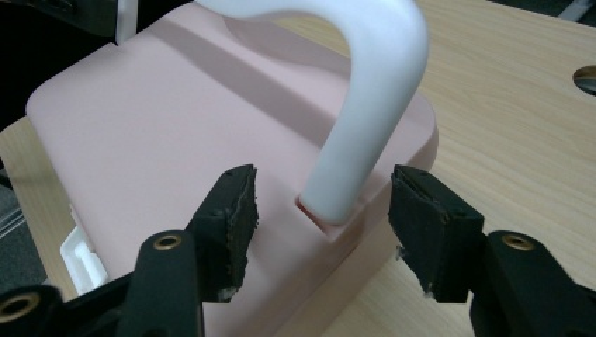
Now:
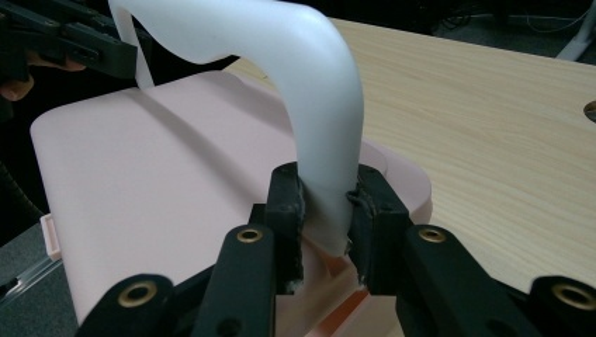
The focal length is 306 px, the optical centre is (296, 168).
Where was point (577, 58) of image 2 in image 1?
[578, 19]
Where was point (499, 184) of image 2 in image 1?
[475, 152]
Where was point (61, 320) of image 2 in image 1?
[36, 270]
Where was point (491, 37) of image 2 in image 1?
out of view
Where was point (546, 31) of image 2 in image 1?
out of view
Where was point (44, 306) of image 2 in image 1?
[18, 256]
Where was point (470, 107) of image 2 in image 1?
[455, 67]
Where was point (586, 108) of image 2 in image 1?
[576, 74]
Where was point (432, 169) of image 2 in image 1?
hidden
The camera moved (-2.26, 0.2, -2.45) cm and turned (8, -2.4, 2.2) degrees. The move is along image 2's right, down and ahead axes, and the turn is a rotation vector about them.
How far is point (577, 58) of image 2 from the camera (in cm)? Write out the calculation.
In image 1: (578, 19)
Lens distortion: small
With the camera's turn undone = (578, 19) rotated by (-8, 2.4, -2.2) degrees = (580, 54)
Parallax in y = 54 − 58 = -4 px, too small to triangulate
Estimated depth ≈ 127.1 cm
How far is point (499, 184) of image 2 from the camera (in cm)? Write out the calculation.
In image 1: (475, 152)
Lens distortion: small
With the camera's turn undone = (475, 152) rotated by (-8, 2.4, -2.2) degrees = (493, 188)
Parallax in x = 493 − 499 = -6 px, too small to triangulate
Estimated depth ≈ 30.3 cm
